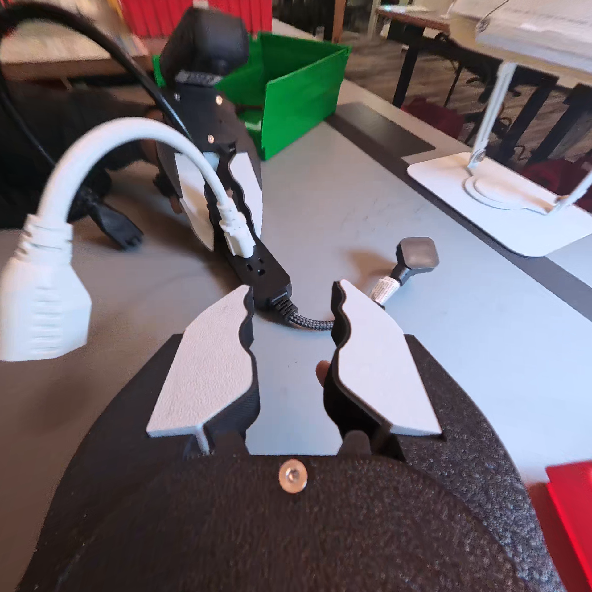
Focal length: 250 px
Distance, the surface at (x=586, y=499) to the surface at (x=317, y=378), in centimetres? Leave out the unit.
15.3
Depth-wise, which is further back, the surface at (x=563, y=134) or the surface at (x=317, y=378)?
surface at (x=563, y=134)
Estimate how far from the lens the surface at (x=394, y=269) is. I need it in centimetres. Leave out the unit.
23.4
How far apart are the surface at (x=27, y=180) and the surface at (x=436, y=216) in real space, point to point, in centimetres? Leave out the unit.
51.9
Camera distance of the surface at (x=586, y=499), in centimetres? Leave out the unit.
12.7
